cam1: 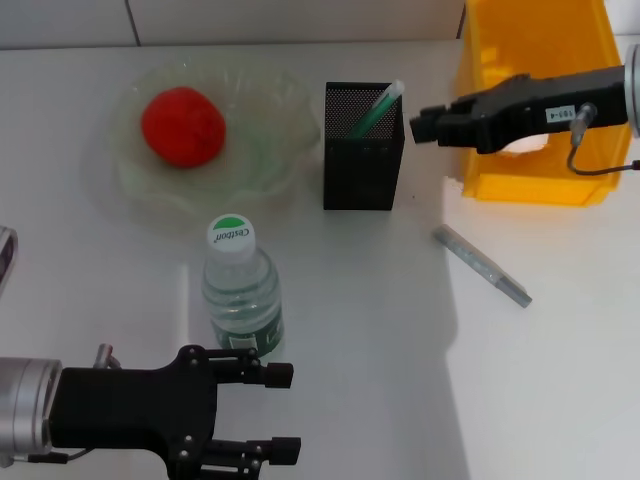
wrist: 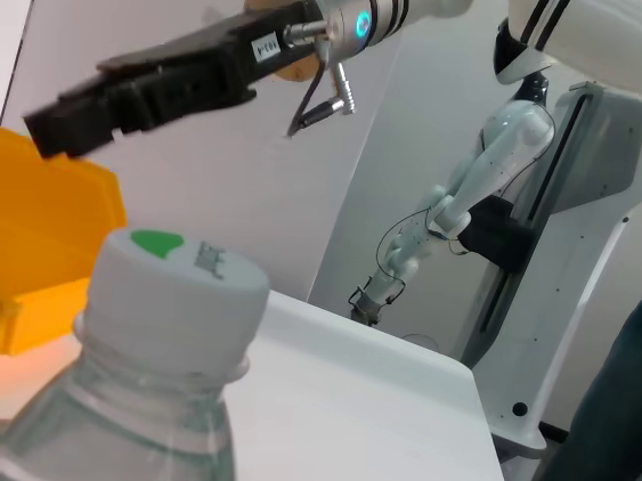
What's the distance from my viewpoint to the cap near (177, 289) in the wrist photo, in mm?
approx. 119 mm
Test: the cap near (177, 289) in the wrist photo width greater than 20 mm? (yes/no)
yes
